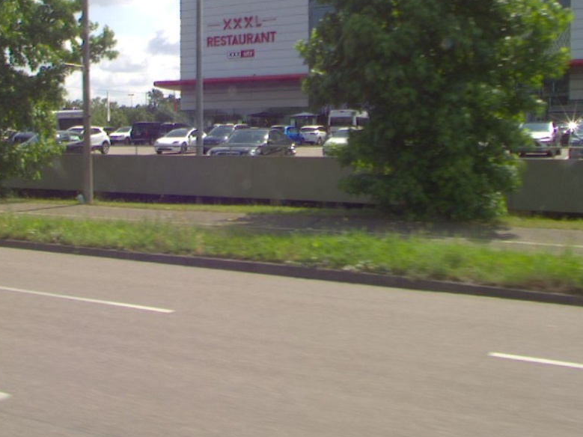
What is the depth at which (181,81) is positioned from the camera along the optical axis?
252 feet

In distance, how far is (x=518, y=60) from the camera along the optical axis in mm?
14412

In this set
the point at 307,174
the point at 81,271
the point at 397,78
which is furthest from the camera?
the point at 307,174

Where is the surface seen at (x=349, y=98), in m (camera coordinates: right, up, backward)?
(1.15, 2.39, -15.36)

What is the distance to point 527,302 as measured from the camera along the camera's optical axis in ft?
28.7

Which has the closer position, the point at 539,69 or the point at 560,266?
the point at 560,266

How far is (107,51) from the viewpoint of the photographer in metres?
20.3

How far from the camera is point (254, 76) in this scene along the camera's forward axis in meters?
73.8

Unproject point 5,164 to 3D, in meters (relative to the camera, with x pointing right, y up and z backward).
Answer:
(-8.23, 1.45, -20.22)

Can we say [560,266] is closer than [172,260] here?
Yes

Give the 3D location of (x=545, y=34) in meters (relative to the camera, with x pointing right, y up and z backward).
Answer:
(4.40, 3.15, -13.61)

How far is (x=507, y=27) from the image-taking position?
48.5 feet

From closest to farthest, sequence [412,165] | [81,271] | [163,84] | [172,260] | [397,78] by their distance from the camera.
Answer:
1. [81,271]
2. [172,260]
3. [397,78]
4. [412,165]
5. [163,84]

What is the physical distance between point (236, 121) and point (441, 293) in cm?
7135

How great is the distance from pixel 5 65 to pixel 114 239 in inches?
453

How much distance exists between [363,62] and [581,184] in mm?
8108

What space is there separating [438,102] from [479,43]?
4.09 feet

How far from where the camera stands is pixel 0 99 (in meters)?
19.7

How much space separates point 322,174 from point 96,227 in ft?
35.8

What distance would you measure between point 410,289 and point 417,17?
571cm

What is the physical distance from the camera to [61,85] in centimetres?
2043

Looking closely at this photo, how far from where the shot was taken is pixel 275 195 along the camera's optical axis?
22643 millimetres

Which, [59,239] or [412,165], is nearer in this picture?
[59,239]
